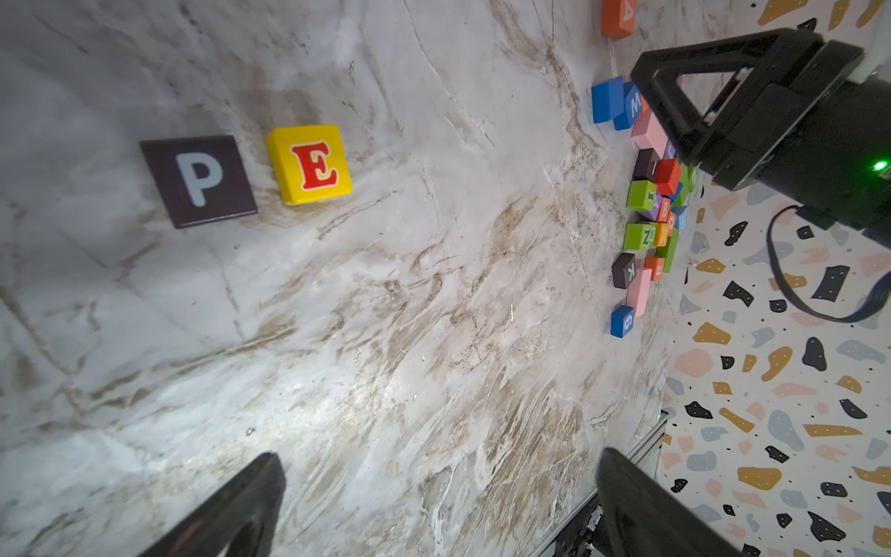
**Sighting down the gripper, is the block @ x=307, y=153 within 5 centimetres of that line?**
No.

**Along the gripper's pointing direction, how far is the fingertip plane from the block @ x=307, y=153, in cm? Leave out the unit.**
8.4

